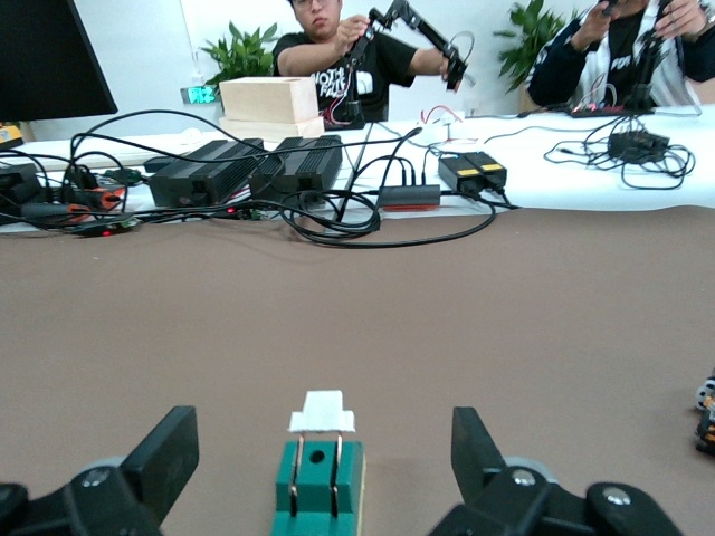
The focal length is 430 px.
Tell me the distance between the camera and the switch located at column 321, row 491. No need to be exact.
Roughly 225 mm.
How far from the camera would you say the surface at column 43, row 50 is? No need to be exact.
Roughly 679 mm.
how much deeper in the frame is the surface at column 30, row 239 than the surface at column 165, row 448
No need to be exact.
Roughly 534 mm.
